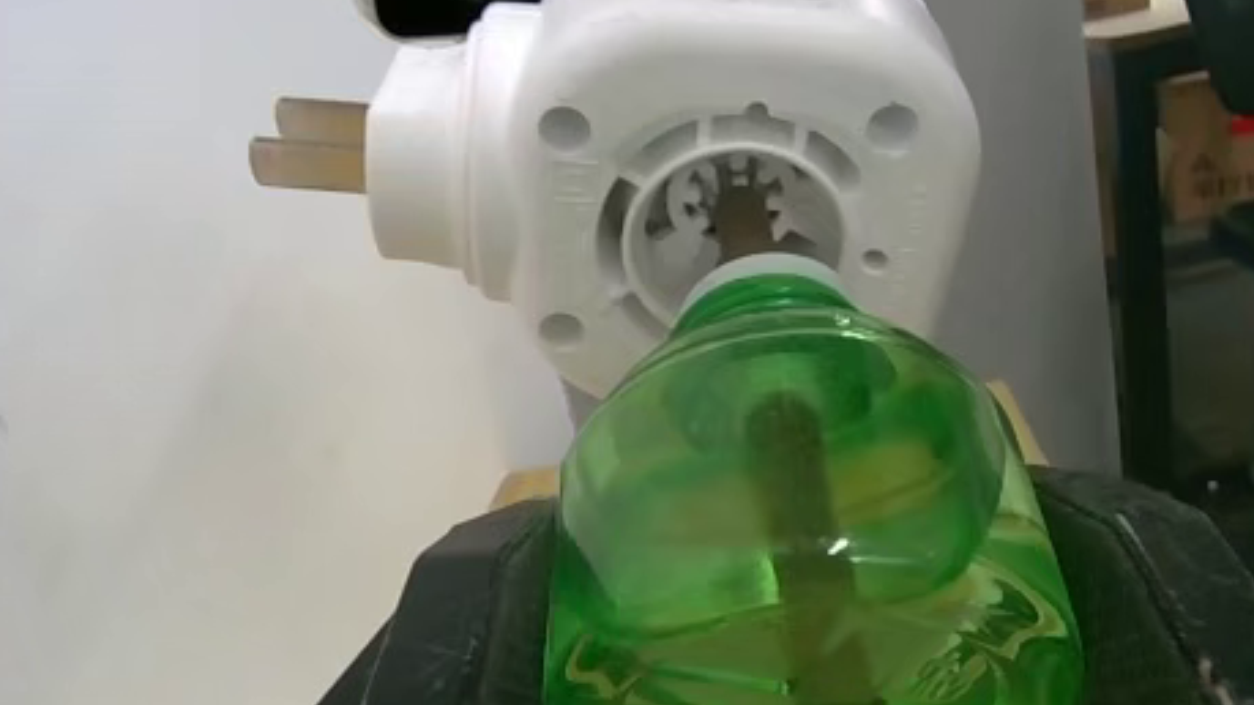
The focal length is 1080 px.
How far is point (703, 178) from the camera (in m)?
0.124
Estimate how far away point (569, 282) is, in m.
0.128
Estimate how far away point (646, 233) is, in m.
0.127
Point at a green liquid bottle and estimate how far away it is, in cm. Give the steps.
Pixel: (812, 635)
Edge pixels: (559, 535), (1060, 579)
Span in pixels = sqrt((1060 - 559)^2 + (579 - 535)^2) = 503 px
Actual span ≈ 4.2 cm
Distance from the camera = focal length * actual span / span in pixels = 1080 * 4.2 / 503 = 9.0 cm
